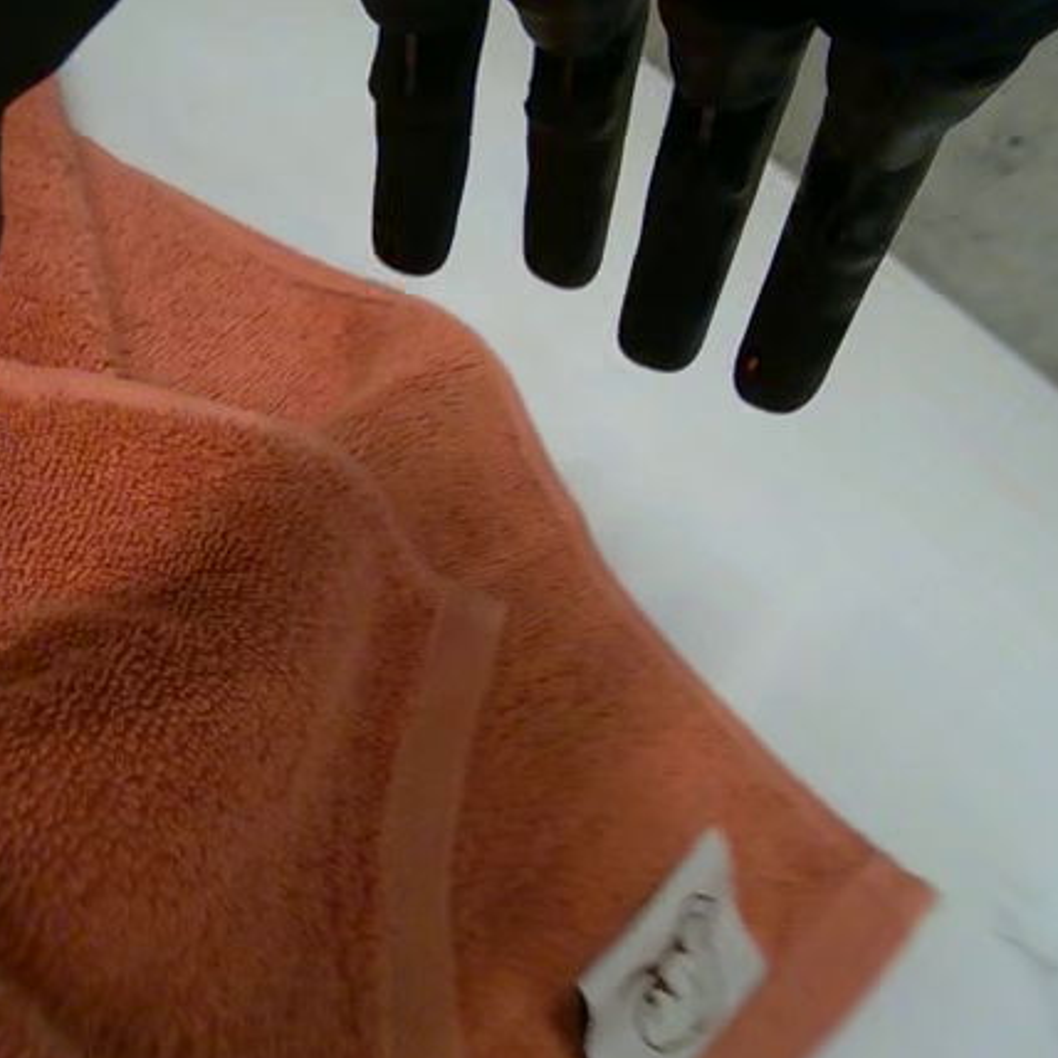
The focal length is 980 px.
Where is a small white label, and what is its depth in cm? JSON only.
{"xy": [676, 980], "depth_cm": 18.6}
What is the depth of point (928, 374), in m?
0.45
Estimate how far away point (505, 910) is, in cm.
18.3
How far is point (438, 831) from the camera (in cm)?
18.5
